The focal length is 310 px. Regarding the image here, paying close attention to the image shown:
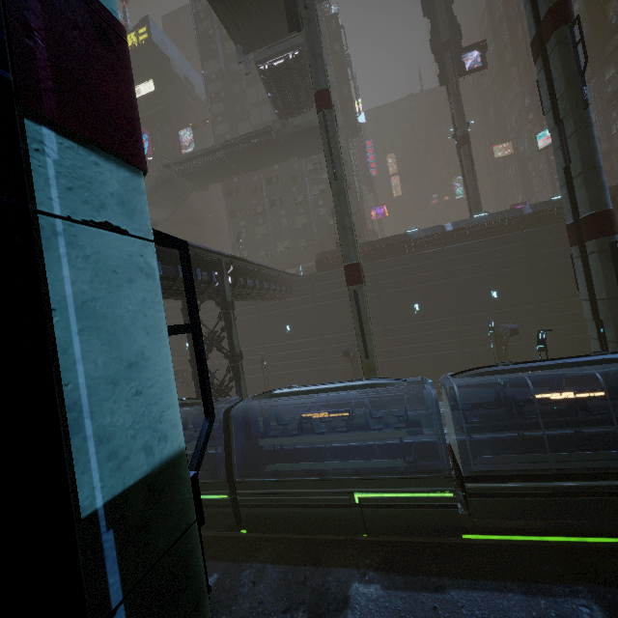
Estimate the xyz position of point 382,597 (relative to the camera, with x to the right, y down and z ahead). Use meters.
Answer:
(2.31, 9.00, 9.65)

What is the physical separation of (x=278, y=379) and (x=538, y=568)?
23.2 meters

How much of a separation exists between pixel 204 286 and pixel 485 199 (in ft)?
277

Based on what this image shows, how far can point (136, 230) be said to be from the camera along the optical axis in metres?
2.10

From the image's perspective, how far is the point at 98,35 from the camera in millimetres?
2029

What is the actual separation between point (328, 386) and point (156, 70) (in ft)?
187

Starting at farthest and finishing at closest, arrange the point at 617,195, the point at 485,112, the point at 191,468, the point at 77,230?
the point at 485,112
the point at 617,195
the point at 191,468
the point at 77,230

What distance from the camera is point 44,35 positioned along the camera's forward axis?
1.67 metres

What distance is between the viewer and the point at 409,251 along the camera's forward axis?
27.5m

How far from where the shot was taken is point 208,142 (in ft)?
189

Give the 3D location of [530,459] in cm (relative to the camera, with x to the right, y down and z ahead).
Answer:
(690, 467, 962)

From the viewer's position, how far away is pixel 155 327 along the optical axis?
212 cm

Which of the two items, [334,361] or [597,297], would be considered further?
[334,361]

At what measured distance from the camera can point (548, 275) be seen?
965 inches

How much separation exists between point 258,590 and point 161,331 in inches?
504

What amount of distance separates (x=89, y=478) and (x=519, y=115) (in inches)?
3080

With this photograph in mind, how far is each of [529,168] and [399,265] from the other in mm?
49398

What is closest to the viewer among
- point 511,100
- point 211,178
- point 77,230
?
point 77,230

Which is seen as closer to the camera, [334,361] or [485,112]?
[334,361]

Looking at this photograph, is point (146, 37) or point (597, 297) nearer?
point (597, 297)

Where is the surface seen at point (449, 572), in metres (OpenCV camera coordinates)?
(4.60, 8.62, 10.12)

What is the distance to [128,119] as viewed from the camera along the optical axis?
7.11ft

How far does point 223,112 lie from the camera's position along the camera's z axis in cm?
4266
